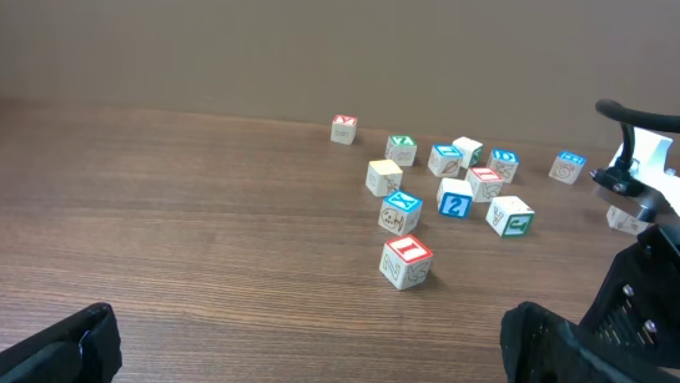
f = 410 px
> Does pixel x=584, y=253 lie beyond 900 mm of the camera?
no
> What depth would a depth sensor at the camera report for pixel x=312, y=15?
About 538 mm from the camera.
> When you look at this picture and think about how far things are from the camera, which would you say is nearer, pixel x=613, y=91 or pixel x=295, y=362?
Pixel x=295, y=362.
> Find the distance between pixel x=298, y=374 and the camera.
I'd say 266 mm.
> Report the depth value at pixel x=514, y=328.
I'd say 101 mm.
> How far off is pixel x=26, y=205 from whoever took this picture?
About 369 mm from the camera.
